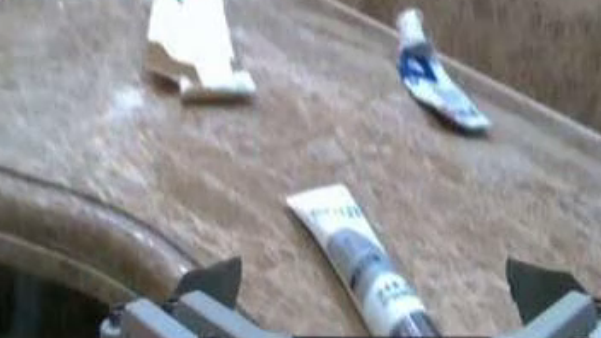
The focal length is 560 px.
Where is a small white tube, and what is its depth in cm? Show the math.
Pixel: (388, 304)
Opposite edges: (341, 281), (385, 252)
Size in pixels = √((385 - 341)² + (281 - 252)²) = 53 px
Actual size ≈ 2.3 cm
Depth = focal length × actual size / size in pixels = 560 × 2.3 / 53 = 24.3 cm
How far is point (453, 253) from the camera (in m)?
0.29
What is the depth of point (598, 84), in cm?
48.5
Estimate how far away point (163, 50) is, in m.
0.39
